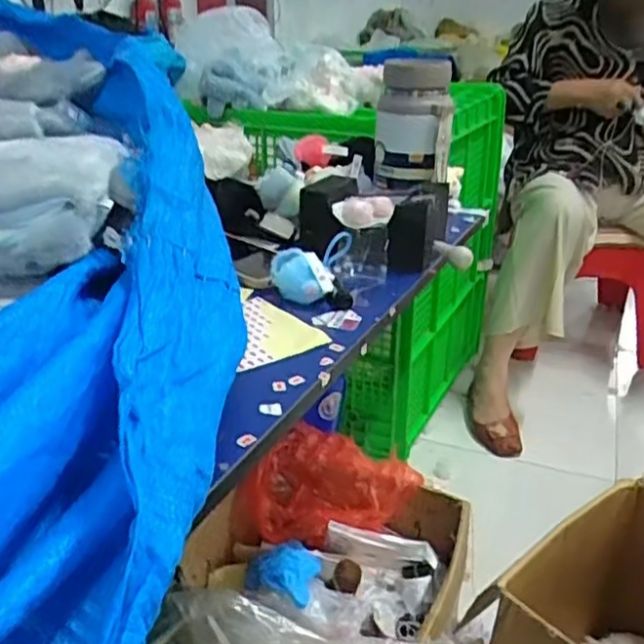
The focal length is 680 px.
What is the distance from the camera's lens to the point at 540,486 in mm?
1305

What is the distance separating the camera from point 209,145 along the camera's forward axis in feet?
3.15

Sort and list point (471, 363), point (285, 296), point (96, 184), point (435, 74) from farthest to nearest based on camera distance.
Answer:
point (471, 363) > point (435, 74) > point (285, 296) > point (96, 184)

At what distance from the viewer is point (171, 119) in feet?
1.82

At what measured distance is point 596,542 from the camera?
2.497 ft

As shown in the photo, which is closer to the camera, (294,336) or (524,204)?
(294,336)

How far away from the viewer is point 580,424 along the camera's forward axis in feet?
4.72

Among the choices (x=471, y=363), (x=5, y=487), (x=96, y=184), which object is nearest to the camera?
(x=5, y=487)

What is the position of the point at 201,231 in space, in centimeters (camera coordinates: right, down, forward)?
(-9.1, -6.8, 51.1)

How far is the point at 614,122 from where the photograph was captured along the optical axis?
1517 mm

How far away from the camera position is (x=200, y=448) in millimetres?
365

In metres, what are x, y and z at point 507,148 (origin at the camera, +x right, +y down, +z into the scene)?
(0.507, -0.472, 1.845)

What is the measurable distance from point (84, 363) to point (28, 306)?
0.161ft

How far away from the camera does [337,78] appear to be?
1.05 m

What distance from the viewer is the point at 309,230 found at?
794 mm

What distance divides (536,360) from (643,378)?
0.850 feet

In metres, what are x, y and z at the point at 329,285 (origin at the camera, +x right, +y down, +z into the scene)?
(0.007, -0.034, 0.637)

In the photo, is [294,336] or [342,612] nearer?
[294,336]

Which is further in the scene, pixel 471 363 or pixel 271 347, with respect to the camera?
pixel 471 363

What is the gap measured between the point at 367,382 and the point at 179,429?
88.3 centimetres

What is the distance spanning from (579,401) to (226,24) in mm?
1079

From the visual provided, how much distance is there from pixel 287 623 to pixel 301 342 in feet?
0.86

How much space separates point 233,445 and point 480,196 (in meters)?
1.17
